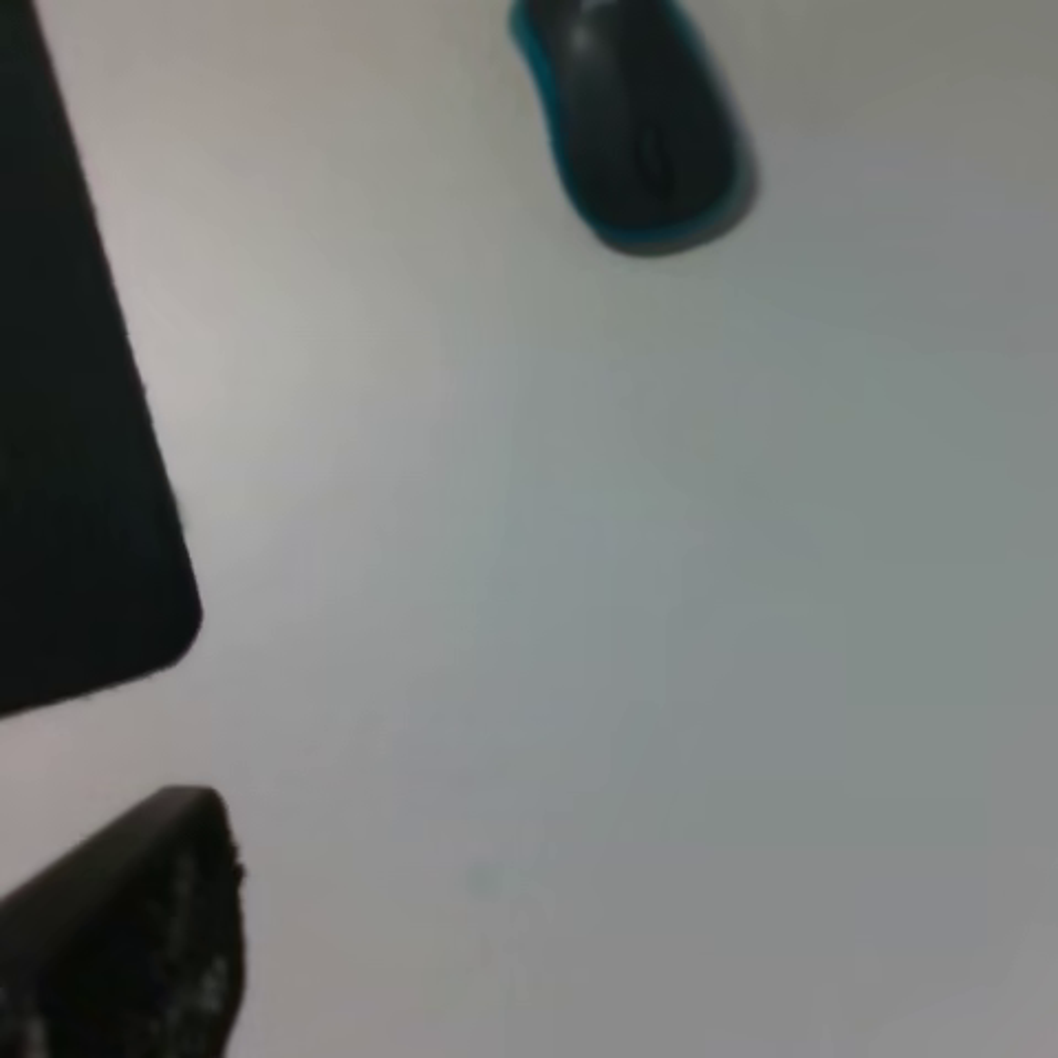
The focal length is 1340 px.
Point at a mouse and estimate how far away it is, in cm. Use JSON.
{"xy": [635, 120], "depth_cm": 41.6}
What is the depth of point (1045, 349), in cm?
45.4
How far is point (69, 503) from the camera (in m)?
0.419
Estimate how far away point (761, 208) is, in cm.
45.8
